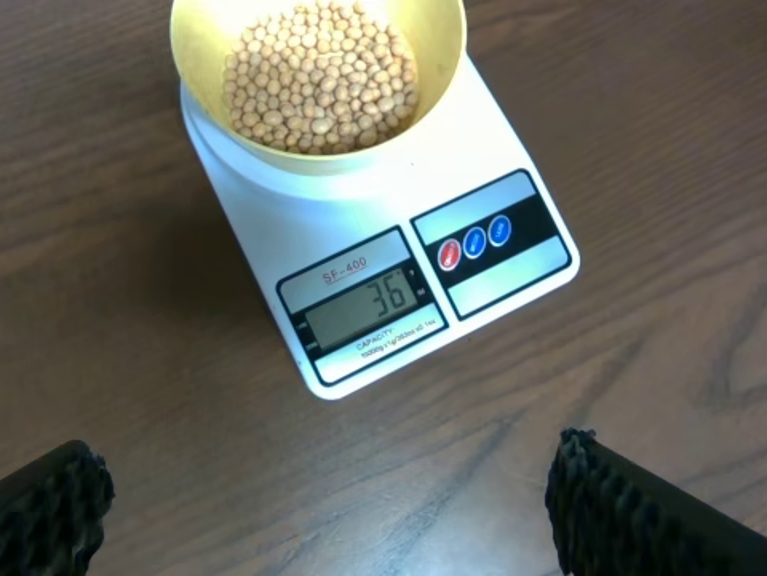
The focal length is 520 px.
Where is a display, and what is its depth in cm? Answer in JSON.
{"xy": [379, 298], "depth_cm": 24.9}
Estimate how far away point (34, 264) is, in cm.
26.6
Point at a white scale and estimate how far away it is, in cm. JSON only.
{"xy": [397, 263], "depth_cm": 25.2}
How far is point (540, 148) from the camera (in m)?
0.291
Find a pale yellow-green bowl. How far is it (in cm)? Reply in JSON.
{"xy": [440, 34], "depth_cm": 22.3}
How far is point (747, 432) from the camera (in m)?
0.260
